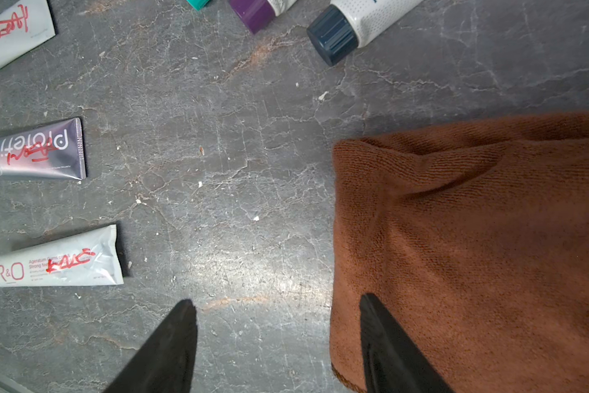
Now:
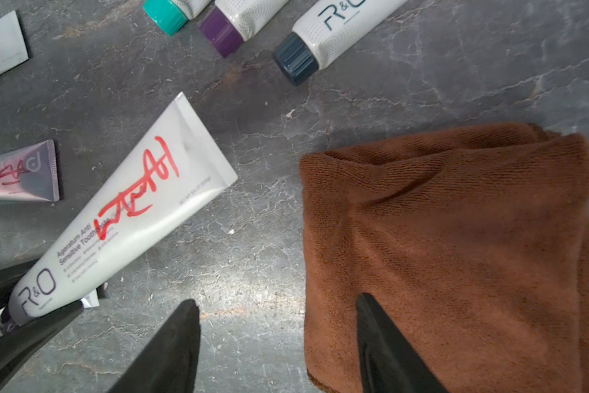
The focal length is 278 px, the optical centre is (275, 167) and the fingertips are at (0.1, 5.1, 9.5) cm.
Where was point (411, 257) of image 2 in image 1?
[455, 258]
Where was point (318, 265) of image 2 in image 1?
[350, 260]
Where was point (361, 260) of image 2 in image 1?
[397, 257]
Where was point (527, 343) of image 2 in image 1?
[587, 361]
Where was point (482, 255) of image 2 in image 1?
[540, 260]
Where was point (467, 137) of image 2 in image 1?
[528, 126]
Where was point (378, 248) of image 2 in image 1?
[418, 245]
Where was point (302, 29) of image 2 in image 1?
[343, 1]
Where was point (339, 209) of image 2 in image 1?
[376, 201]
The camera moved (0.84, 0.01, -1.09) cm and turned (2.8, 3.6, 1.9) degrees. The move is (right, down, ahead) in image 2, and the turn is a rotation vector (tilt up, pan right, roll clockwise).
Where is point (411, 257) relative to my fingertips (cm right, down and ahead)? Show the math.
Same point in image 1: (455, 258)
Lens distortion: small
Corrected for the turn = (455, 258) rotated by (-2.8, -3.6, -1.9) degrees = (437, 264)
Disparity in x = 437 − 411 = 26 px
Pixels from centre = 437 − 275 = 162 px
Depth = (focal length × move right − pixels from centre × move ahead) / disparity = (278 × 0.84 − 162 × (-1.09)) / 26 = (233.52 − (-176.58)) / 26 = 410.1 / 26 = 15.8 cm
Right of the camera ≈ 7.8 cm
Down from the camera ≈ 4.8 cm
From the fingertips = (right, down, depth) − fingertips = (7.8, 4.8, 15.8) − (0.1, 5.1, 9.5) = (7.7, -0.3, 6.3) cm
Between the fingers? no
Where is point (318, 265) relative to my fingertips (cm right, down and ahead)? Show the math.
Same point in image 1: (350, 260)
Lens distortion: small
Corrected for the turn = (350, 260) rotated by (-2.8, -3.6, -1.9) degrees = (336, 272)
Disparity in x = 336 − 318 = 18 px
Pixels from centre = 336 − 275 = 61 px
Depth = (focal length × move right − pixels from centre × move ahead) / disparity = (278 × 0.84 − 61 × (-1.09)) / 18 = (233.52 − (-66.49)) / 18 = 300.01 / 18 = 16.7 cm
Right of the camera ≈ 2.6 cm
Down from the camera ≈ 5.5 cm
From the fingertips = (right, down, depth) − fingertips = (2.6, 5.5, 16.7) − (0.1, 5.1, 9.5) = (2.5, 0.4, 7.2) cm
Between the fingers? no
